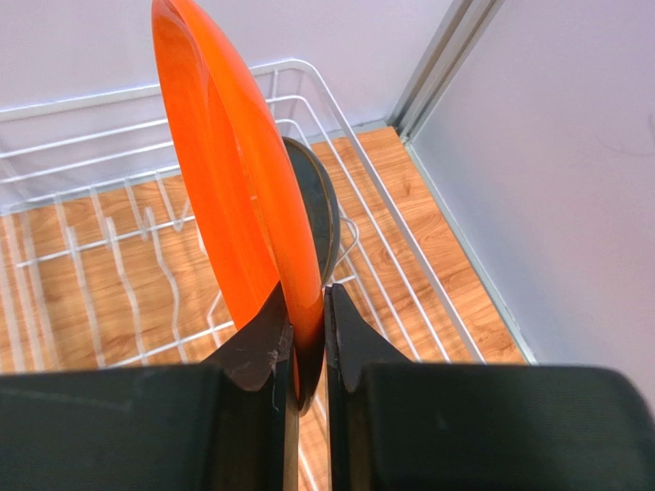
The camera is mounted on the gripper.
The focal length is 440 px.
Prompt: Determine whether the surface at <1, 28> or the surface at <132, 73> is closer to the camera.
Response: The surface at <1, 28>

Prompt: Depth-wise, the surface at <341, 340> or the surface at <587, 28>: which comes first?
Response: The surface at <341, 340>

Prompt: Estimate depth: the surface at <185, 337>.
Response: 37.7 centimeters

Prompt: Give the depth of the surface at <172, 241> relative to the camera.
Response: 41.0 centimeters

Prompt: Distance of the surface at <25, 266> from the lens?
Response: 36.7 centimeters

